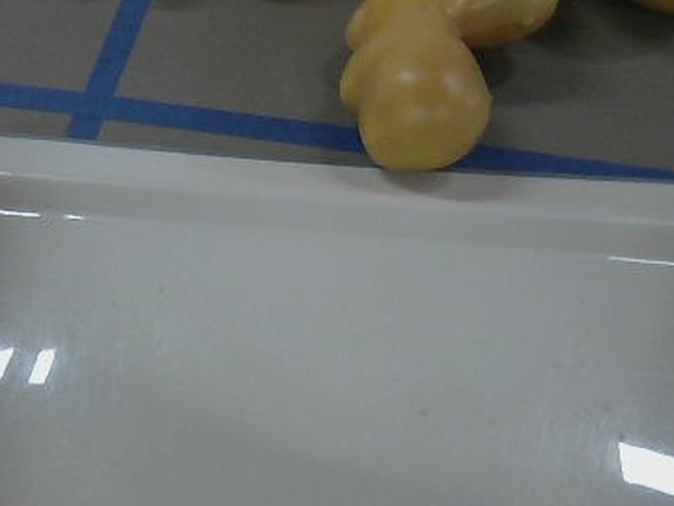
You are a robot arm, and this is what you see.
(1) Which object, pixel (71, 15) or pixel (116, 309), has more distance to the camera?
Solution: pixel (71, 15)
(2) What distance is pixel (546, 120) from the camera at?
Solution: roughly 27.3 centimeters
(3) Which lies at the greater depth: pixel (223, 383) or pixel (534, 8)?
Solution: pixel (534, 8)
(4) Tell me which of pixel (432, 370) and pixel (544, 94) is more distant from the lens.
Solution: pixel (544, 94)
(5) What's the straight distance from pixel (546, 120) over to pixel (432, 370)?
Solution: roughly 9.5 centimeters
